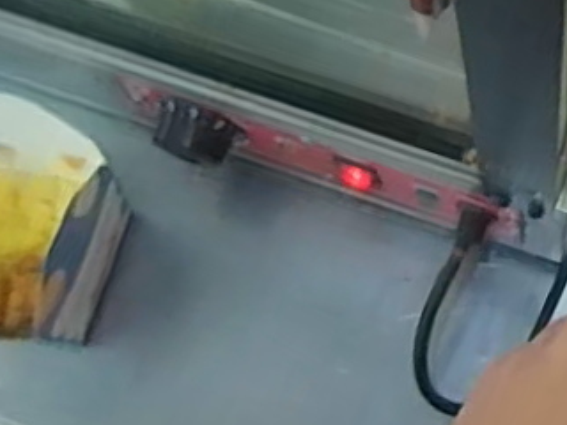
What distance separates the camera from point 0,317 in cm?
58.1

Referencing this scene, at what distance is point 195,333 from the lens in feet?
2.10

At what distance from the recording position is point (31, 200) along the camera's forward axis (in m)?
0.63

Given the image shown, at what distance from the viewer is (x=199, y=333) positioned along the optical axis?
0.64 m

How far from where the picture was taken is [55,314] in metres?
0.57

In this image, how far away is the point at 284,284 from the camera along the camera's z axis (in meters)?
0.63

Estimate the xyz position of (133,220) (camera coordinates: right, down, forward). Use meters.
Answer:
(-0.088, 0.003, 0.654)

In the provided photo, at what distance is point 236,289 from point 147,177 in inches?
3.49

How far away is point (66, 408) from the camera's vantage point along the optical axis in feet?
2.16

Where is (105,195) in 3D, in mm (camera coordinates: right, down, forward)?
(-96, -11, 598)

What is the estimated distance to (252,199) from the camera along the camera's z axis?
2.123 feet

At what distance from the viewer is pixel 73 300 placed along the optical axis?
59.1cm

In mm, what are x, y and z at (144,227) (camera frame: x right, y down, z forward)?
(-82, 8, 656)
